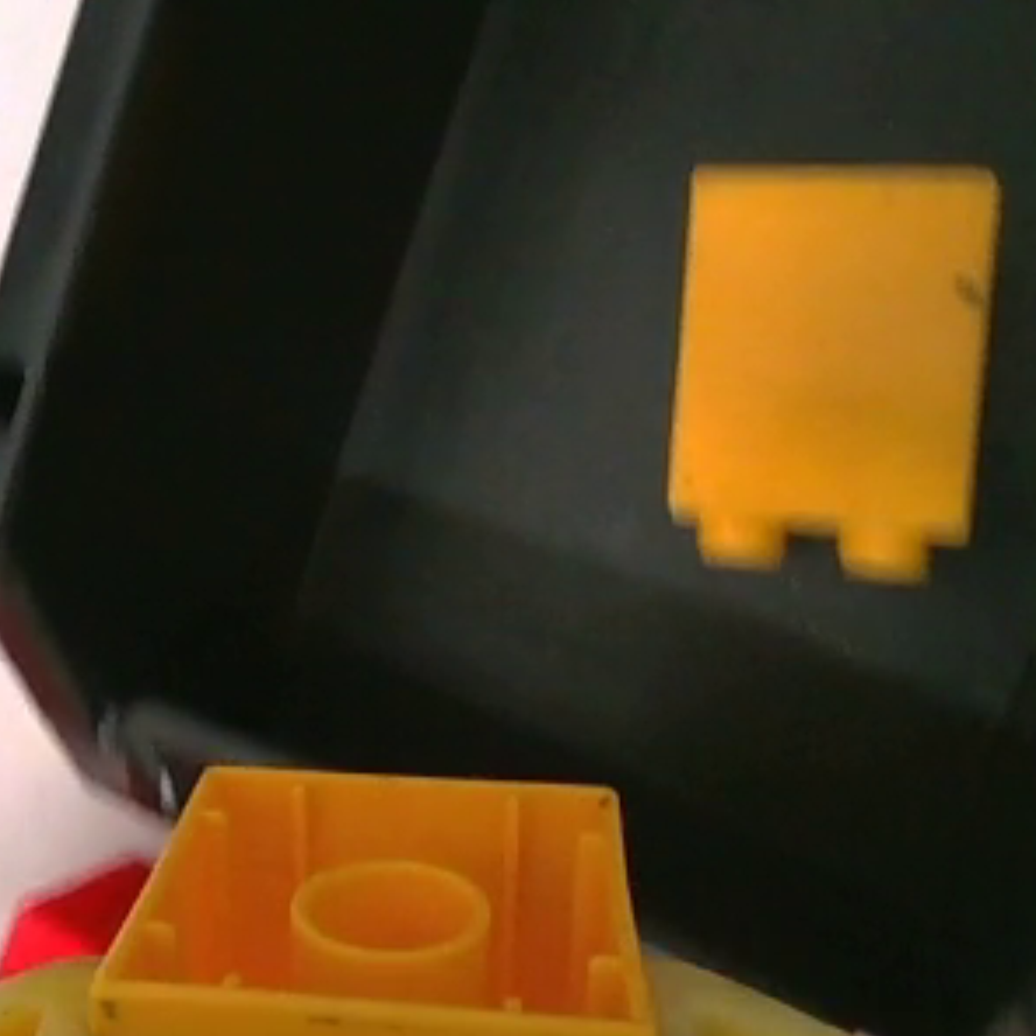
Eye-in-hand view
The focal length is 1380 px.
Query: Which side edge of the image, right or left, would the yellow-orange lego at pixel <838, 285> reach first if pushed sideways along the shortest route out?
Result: Right
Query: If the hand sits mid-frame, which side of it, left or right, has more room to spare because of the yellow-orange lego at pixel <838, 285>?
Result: Left
